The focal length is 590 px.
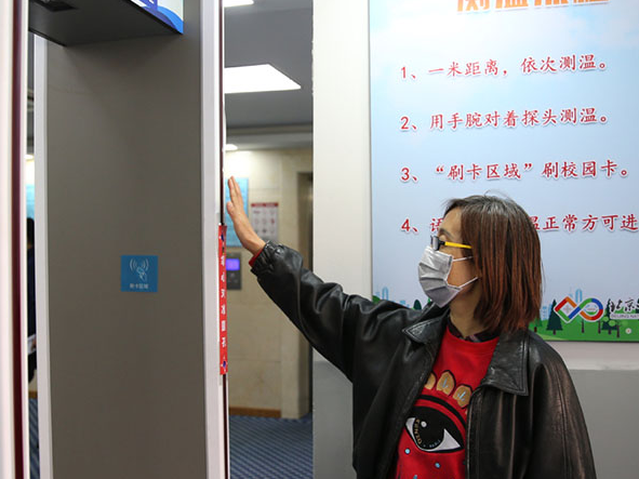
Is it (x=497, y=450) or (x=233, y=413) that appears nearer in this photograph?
(x=497, y=450)

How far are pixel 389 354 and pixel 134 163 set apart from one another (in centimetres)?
95

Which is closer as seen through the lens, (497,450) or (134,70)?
(497,450)

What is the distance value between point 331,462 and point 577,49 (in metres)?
1.79

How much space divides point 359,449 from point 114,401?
0.74 meters

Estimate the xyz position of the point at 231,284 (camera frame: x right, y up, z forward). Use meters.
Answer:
(-1.02, -0.53, 6.97)

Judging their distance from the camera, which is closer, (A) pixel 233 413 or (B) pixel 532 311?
(B) pixel 532 311

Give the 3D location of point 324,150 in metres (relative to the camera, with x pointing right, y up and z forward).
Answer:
(0.02, 0.35, 2.31)

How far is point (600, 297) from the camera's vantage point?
6.67 ft

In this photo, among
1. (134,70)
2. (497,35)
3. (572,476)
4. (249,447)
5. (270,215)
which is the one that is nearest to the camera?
(572,476)

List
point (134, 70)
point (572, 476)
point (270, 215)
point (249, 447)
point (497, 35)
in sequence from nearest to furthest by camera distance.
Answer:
point (572, 476), point (134, 70), point (497, 35), point (249, 447), point (270, 215)

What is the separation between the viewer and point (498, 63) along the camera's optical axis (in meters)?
2.11

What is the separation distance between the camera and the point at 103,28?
5.34ft

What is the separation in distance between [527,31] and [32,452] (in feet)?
15.1

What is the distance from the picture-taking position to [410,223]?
2.19 meters

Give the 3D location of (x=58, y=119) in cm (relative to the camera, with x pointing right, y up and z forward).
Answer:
(-77, 36, 178)

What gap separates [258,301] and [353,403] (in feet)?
15.7

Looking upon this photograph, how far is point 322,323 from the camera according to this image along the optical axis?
188cm

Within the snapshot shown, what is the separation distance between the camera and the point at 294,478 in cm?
478

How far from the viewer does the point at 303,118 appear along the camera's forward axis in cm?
593

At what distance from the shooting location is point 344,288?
2.28 meters

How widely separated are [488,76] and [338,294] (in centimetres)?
98

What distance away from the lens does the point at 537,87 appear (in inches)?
81.6
